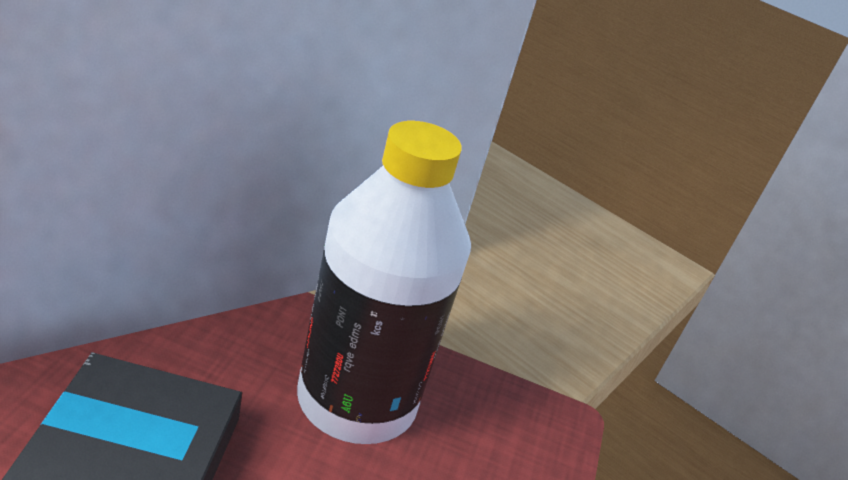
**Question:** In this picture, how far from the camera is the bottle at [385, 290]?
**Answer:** Approximately 32.0 cm.

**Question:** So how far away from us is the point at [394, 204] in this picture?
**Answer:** Approximately 31.4 cm.

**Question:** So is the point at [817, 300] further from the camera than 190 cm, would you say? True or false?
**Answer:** False.

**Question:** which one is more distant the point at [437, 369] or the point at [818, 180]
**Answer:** The point at [818, 180].

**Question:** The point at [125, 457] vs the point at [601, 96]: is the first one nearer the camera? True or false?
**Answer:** True.

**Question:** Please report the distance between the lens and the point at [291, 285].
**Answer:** Approximately 44.3 cm.

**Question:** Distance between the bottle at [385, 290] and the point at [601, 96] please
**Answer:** Approximately 249.0 cm.

